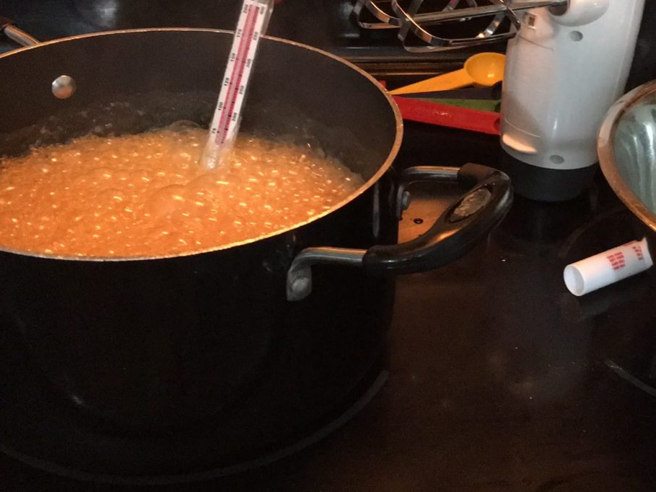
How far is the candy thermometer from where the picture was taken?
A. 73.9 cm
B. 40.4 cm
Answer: A.
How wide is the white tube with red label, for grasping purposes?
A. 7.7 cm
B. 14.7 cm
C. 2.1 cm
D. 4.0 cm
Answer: C.
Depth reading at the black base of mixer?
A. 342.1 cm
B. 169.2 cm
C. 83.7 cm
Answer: C.
